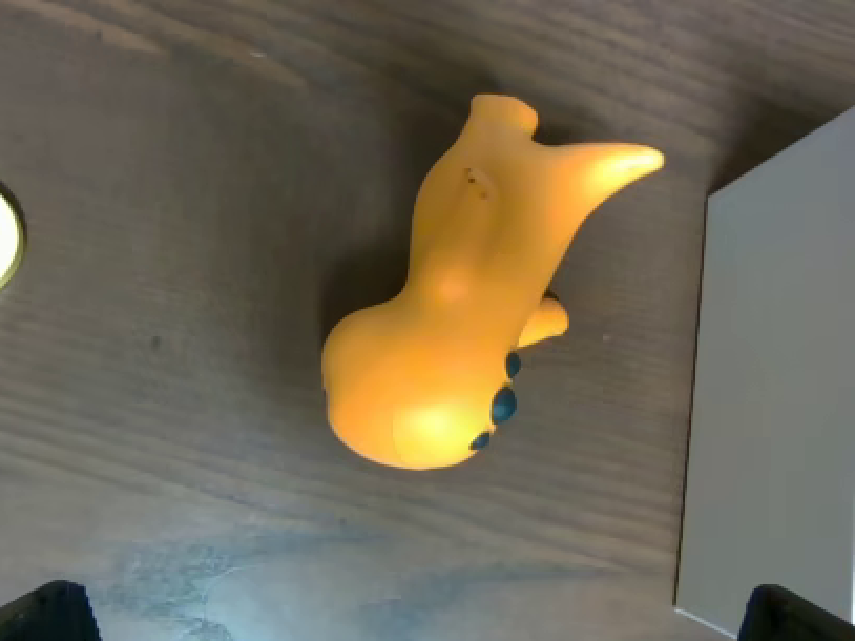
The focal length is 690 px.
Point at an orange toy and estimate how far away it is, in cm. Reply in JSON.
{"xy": [423, 364], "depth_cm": 22.3}
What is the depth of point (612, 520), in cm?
29.2
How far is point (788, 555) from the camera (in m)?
0.227
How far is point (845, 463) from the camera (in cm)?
20.7
